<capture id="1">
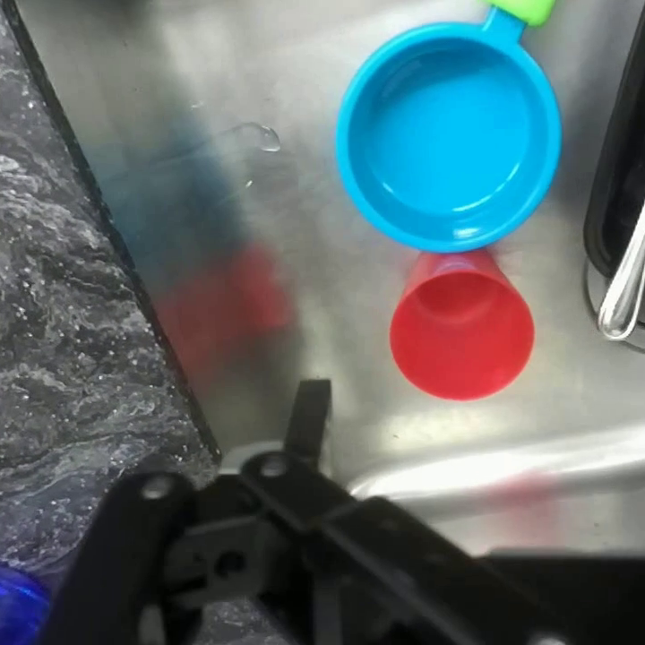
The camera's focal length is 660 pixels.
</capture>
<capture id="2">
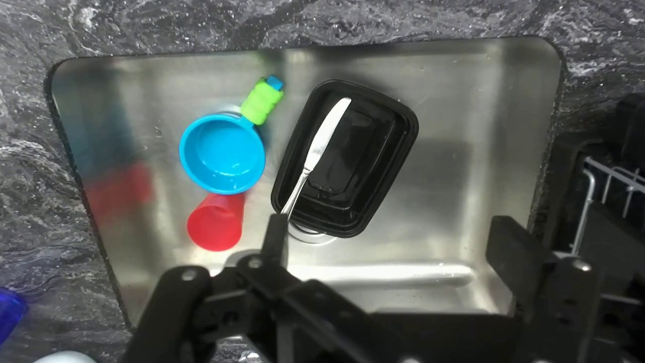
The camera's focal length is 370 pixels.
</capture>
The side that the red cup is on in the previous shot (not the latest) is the right.
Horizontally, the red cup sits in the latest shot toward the left.
